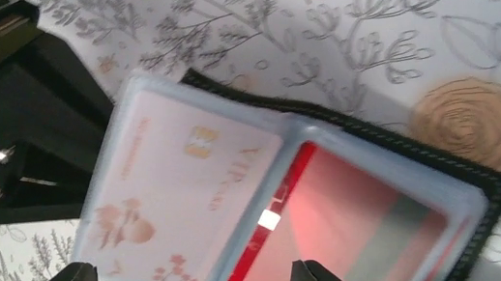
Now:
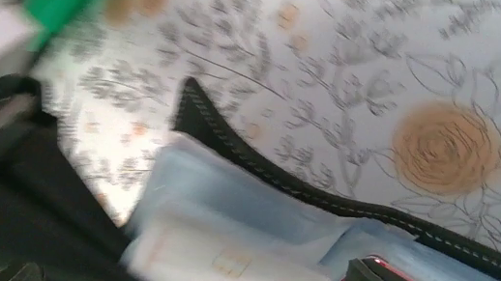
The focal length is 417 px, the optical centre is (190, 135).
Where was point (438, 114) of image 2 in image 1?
[469, 90]
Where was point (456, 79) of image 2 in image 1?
[499, 52]
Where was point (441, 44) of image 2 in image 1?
[487, 7]
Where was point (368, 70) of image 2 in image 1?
[393, 27]
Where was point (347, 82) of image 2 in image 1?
[364, 39]
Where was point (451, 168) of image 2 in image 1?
[474, 154]
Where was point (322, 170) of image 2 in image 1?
hidden
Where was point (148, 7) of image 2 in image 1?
out of view
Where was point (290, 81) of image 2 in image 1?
[295, 30]
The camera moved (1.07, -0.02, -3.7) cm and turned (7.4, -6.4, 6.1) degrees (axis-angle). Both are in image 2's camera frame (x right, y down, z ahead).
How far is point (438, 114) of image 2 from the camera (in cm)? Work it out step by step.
In image 1: (469, 90)
Lens distortion: small
With the camera's turn undone = (469, 90) rotated by (-7.4, 6.4, -6.1) degrees = (534, 108)
Disparity in x = 534 - 438 = 96 px
Pixels from centre = 534 - 190 = 344 px
Depth = (focal length * move right - pixels from centre * move ahead) / disparity = (417 * 1.07 - 344 * (-3.7)) / 96 = (446.19 - (-1272.8)) / 96 = 1718.99 / 96 = 17.9 cm
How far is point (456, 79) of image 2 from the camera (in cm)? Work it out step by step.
In image 1: (499, 52)
Lens distortion: small
With the camera's turn undone = (499, 52) rotated by (-7.4, 6.4, -6.1) degrees = (560, 65)
Disparity in x = 560 - 456 = 104 px
Pixels from centre = 560 - 190 = 370 px
Depth = (focal length * move right - pixels from centre * move ahead) / disparity = (417 * 1.07 - 370 * (-3.7)) / 104 = (446.19 - (-1369)) / 104 = 1815.19 / 104 = 17.5 cm
